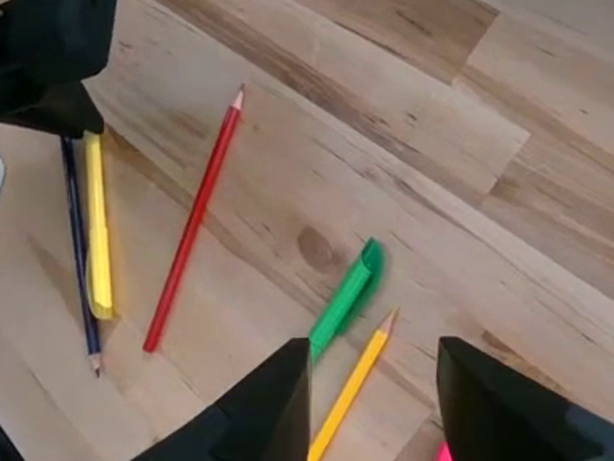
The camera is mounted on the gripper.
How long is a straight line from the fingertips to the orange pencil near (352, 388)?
16.5 centimeters
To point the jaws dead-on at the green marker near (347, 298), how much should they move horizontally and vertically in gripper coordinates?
left: 0.2 centimeters; down: 5.1 centimeters
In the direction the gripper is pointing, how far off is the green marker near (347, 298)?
15.0 centimeters
